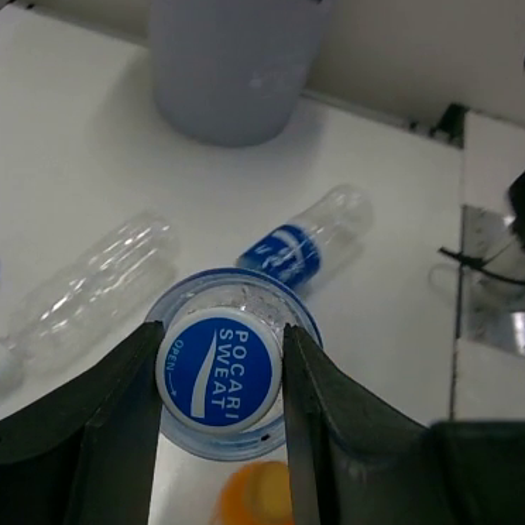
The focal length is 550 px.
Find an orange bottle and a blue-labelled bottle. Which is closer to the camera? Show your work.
Orange bottle: pixel (253, 524), depth ≈ 37.5 cm
Blue-labelled bottle: pixel (343, 209), depth ≈ 67.2 cm
Depths: 37.5 < 67.2
Closer to the camera: orange bottle
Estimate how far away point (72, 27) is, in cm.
79.2
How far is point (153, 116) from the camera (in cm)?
71.4
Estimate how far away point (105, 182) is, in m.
0.638
